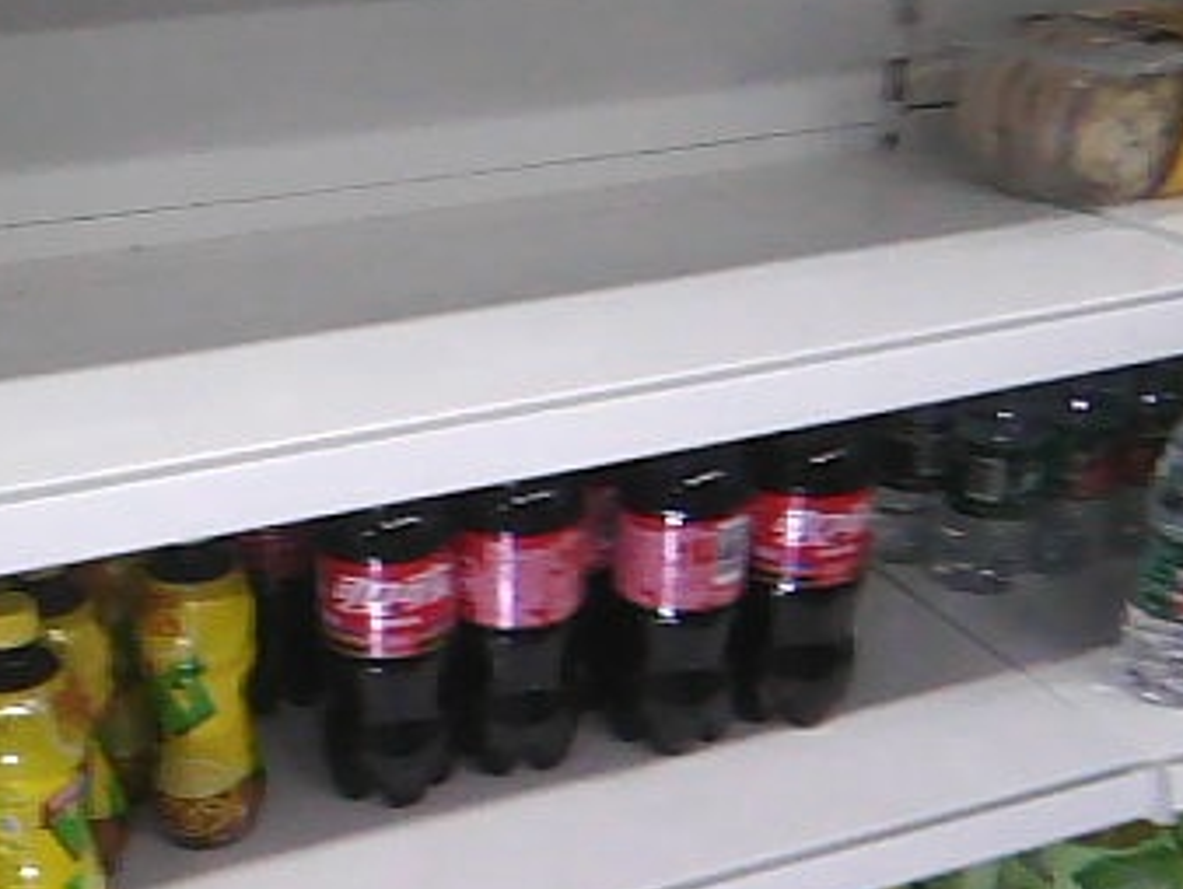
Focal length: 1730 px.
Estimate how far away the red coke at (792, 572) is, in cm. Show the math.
Physical span ≈ 6.8 cm
Endpoints: (749, 568), (861, 579)
Span in pixels = √((861 - 749)² + (579 - 568)²) = 113 px
Distance = focal length × physical span / span in pixels = 1730 × 6.8 / 113 = 104.1 cm
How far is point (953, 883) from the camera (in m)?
1.234
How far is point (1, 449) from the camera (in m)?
0.742
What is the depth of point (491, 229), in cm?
103.3
